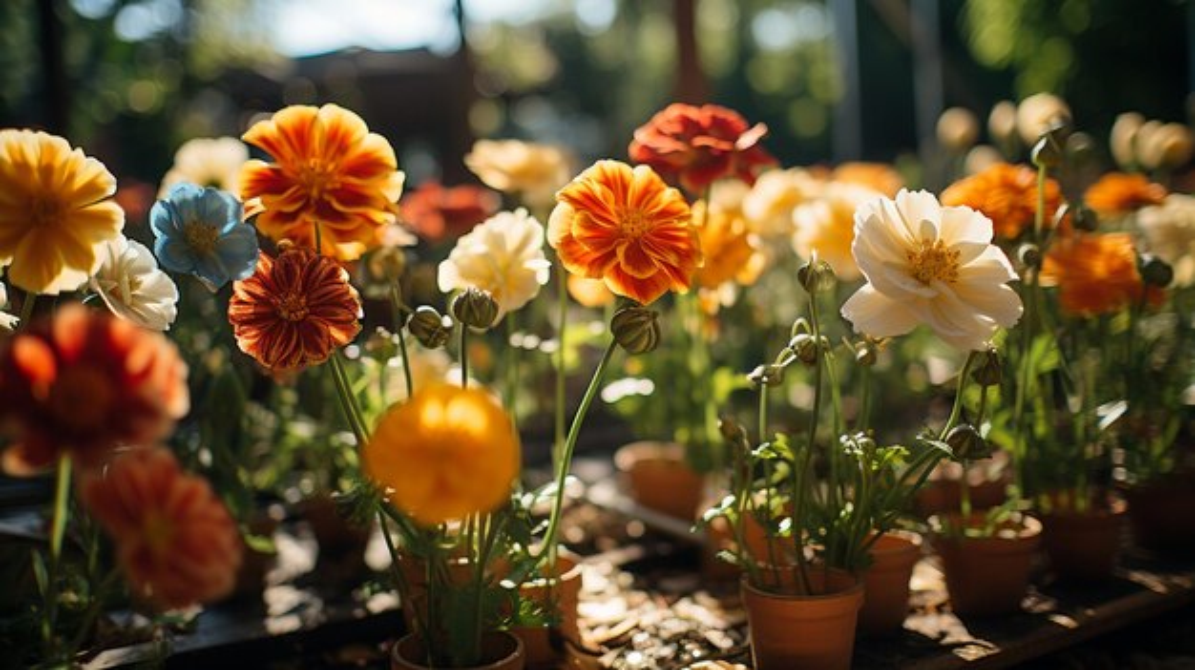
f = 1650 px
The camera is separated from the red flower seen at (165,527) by 61 centimetres.
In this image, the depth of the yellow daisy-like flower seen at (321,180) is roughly 74 centimetres.
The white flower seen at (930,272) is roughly 8 centimetres across.
